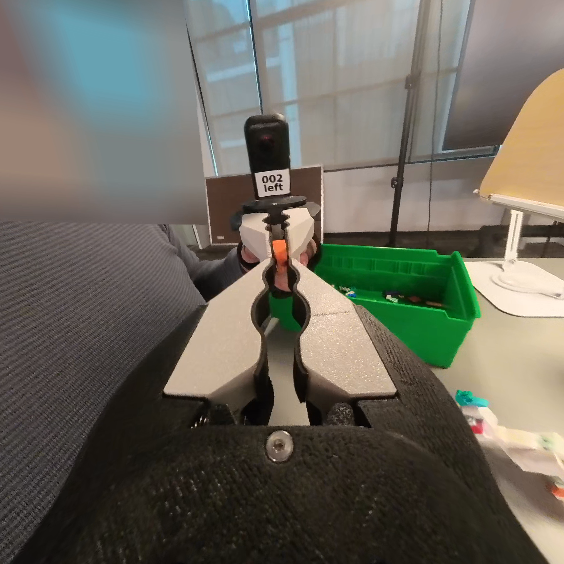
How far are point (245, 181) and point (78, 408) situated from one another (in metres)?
3.025

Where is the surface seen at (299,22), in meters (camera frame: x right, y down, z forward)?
(0.167, -2.433, 2.218)

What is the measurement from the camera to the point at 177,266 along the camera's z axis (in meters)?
0.290

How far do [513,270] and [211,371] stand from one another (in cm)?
71.5

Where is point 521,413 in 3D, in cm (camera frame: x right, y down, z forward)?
(27.6, 15.1, 27.2)

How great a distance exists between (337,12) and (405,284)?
9.521ft

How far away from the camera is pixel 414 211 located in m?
2.588

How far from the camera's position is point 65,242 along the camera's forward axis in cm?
18.1

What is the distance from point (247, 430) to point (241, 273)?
286mm

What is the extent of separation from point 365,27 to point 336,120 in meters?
0.695

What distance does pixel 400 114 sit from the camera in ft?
7.465

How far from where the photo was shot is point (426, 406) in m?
0.061

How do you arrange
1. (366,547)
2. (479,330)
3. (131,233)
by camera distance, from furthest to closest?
(479,330)
(131,233)
(366,547)

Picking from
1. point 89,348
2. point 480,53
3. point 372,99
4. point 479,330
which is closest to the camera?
point 89,348

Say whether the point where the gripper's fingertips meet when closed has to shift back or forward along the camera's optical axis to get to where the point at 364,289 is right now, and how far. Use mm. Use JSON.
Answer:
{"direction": "forward", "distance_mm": 384}

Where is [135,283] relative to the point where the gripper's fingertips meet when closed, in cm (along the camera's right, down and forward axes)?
(-13.8, 1.5, 7.1)

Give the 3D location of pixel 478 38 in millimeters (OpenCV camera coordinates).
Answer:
(793, -982, 956)

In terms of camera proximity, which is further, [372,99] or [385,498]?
[372,99]

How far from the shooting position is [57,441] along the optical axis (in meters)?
0.150

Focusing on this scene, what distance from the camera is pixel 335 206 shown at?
2.807 m

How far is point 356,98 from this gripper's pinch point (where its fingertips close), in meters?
2.920

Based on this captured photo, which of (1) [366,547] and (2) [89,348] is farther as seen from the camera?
(2) [89,348]

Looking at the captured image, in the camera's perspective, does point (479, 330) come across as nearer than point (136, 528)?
No

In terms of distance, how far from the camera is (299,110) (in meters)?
2.539

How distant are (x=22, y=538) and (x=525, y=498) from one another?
14.56 inches

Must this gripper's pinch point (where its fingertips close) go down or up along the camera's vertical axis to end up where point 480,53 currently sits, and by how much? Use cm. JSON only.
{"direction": "up", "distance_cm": 92.5}

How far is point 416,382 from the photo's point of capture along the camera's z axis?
0.067 meters
